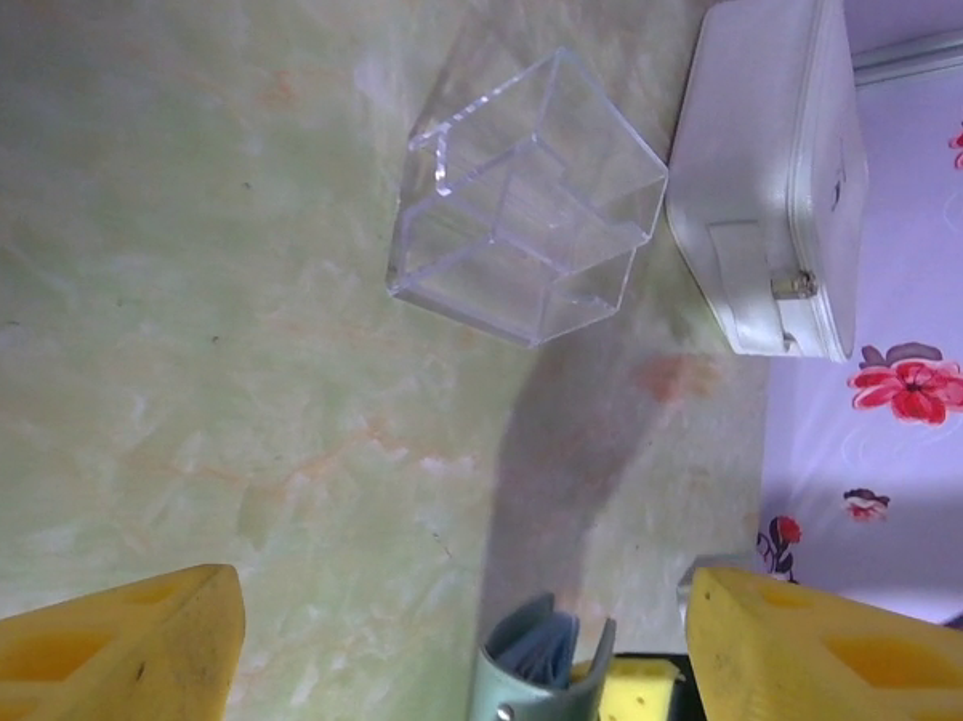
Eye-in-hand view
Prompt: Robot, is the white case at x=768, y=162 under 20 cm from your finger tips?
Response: no

